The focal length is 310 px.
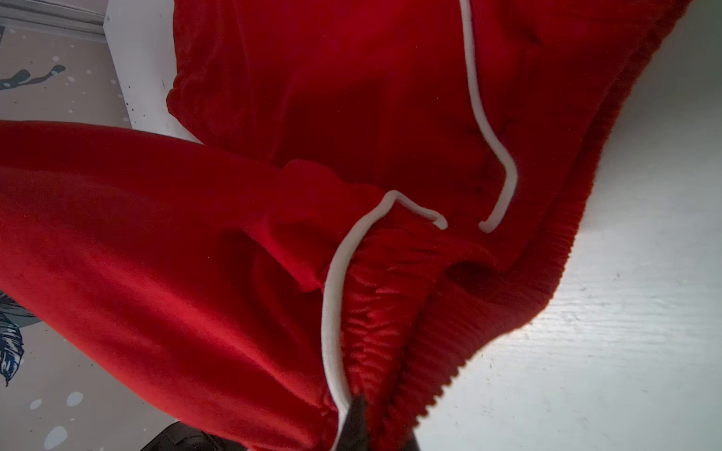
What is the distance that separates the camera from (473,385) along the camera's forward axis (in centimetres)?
23.3

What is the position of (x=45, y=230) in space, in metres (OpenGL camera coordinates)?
(-0.144, -0.002, -0.152)

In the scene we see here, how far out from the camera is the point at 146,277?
146 mm

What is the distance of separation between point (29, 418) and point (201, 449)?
404 millimetres

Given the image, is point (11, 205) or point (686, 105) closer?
point (686, 105)

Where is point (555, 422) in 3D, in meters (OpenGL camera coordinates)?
(0.127, -0.120, -0.194)

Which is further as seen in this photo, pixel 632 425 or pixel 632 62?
pixel 632 425

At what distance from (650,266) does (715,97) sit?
2.89 inches

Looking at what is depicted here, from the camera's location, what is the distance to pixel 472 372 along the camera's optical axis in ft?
0.757

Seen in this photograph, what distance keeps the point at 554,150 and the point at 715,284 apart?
0.092 metres

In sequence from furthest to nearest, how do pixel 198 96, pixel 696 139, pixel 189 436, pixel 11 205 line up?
pixel 189 436, pixel 198 96, pixel 11 205, pixel 696 139

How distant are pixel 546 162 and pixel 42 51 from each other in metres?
0.938

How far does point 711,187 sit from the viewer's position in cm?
12.9

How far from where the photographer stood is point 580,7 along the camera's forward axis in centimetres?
13.6

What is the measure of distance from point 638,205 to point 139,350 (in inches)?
9.61

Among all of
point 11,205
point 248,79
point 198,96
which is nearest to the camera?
point 11,205

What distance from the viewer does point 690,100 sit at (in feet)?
0.422

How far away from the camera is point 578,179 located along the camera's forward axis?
0.143 metres

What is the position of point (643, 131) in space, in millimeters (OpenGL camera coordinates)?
(133, 41, -141)

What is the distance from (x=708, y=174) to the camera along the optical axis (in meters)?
0.129

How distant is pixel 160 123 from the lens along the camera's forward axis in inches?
22.61

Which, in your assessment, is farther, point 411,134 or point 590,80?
point 411,134

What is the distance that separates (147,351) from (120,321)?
19mm
